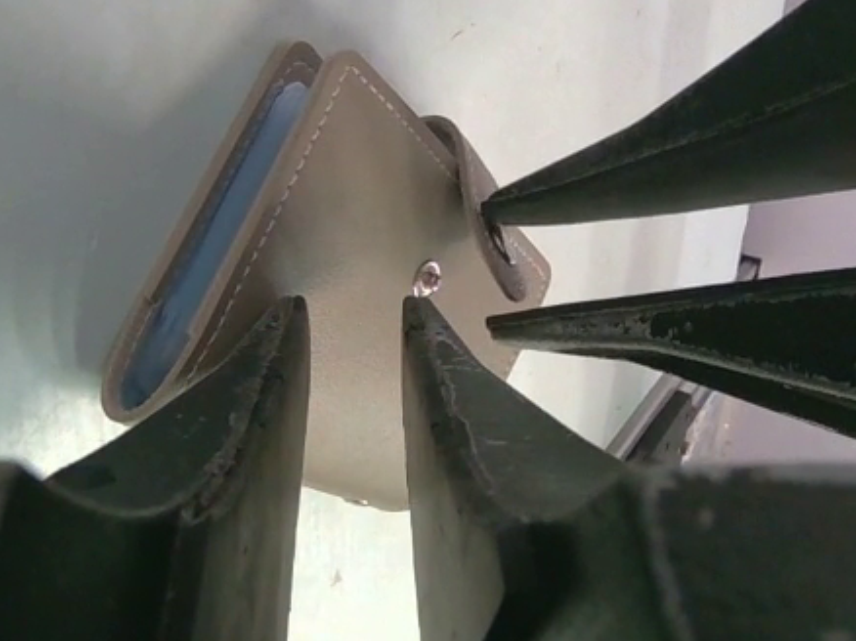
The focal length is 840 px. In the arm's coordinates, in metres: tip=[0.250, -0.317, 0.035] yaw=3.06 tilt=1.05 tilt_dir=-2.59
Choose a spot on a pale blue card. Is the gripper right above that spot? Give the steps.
Pale blue card: at (210, 255)
Where the gripper would land: (231, 277)
Offset right in the image ≈ -0.013 m
Offset up in the image ≈ 0.010 m
Image right, in the arm's axes = (cos(yaw), sin(yaw)) = (cos(3.06), sin(3.06)) = (-0.997, 0.082)
Image up, in the arm's axes = (-sin(yaw), cos(yaw)) = (-0.082, -0.997)
Move = offset right * image right + offset up * image up = -0.013 * (-0.997, 0.082) + 0.010 * (-0.082, -0.997) = (0.012, -0.011) m
Goal = tip + move = (0.250, -0.317) + (0.012, -0.011) = (0.262, -0.328) m
Distance to move = sqrt(0.012^2 + (-0.011)^2) = 0.016 m
Lined up (within 0.02 m)? 0.016 < 0.02, so yes
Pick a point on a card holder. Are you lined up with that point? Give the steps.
Card holder: at (368, 192)
Where the gripper would land: (231, 277)
Offset right in the image ≈ 0.015 m
Offset up in the image ≈ 0.017 m
Image right, in the arm's axes = (cos(yaw), sin(yaw)) = (cos(3.06), sin(3.06)) = (-0.997, 0.082)
Image up, in the arm's axes = (-sin(yaw), cos(yaw)) = (-0.082, -0.997)
Move = offset right * image right + offset up * image up = 0.015 * (-0.997, 0.082) + 0.017 * (-0.082, -0.997) = (-0.016, -0.016) m
Goal = tip + move = (0.250, -0.317) + (-0.016, -0.016) = (0.234, -0.333) m
Distance to move = sqrt((-0.016)^2 + (-0.016)^2) = 0.023 m
Lined up (within 0.02 m)? 0.023 >= 0.02, so no
